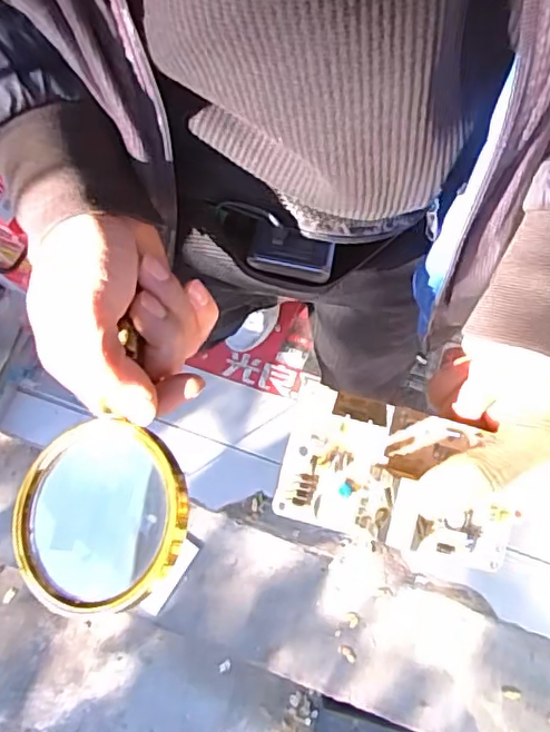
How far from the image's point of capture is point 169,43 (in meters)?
0.239

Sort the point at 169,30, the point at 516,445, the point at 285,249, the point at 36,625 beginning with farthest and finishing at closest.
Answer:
the point at 36,625, the point at 285,249, the point at 516,445, the point at 169,30

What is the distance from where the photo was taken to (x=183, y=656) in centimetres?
150.7

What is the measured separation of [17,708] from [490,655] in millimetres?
1081

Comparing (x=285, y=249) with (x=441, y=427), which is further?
(x=285, y=249)

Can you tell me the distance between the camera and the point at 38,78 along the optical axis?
0.301 meters

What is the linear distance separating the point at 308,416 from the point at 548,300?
130mm

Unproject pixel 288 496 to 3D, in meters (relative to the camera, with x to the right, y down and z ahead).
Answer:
(0.007, 0.066, 0.323)

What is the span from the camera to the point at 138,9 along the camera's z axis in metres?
0.233

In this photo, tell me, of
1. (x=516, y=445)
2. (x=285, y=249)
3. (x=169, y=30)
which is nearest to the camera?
(x=169, y=30)

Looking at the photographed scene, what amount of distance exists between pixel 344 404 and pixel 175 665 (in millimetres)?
1412

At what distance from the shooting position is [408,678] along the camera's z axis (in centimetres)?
135.2

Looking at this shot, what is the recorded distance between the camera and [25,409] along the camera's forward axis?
55.15 inches

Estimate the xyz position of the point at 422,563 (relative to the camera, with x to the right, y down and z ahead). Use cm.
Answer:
(30.0, 39.6, 128.1)

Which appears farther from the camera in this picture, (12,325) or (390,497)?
(12,325)

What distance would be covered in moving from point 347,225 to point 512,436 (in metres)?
0.162

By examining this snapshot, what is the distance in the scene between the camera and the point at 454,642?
137.6cm

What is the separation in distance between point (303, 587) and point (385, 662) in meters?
0.229

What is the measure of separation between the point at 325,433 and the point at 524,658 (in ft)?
4.280

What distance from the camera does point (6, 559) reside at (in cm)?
151.8

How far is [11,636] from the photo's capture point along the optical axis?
1.523m

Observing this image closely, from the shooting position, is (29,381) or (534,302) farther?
(29,381)

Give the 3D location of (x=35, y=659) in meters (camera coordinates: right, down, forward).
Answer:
(-0.565, 0.685, 1.508)
